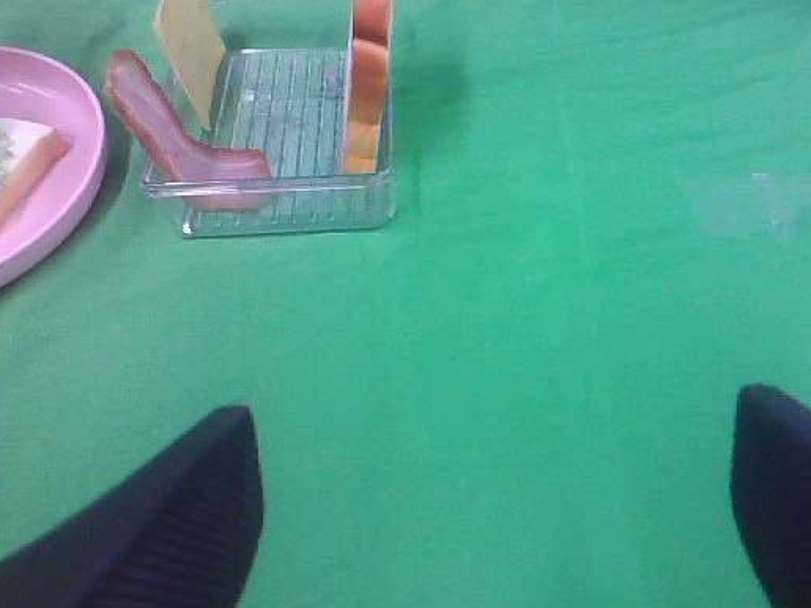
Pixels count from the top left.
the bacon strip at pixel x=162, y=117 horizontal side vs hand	left
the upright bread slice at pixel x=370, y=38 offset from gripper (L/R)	53 mm left
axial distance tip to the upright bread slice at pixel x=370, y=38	322 mm
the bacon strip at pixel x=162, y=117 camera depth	442 mm
